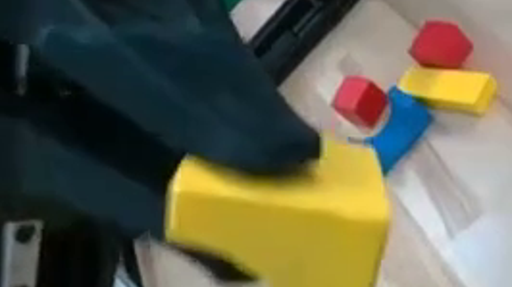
**Say the red block at (x=439, y=51) is blown rightward. Does it drift toward the middle or the edge of the image?**
The edge.

**Moving the yellow block at (x=457, y=91) away from the photo's centre by pushing: which side is the pusher on, left or right?**
Left.

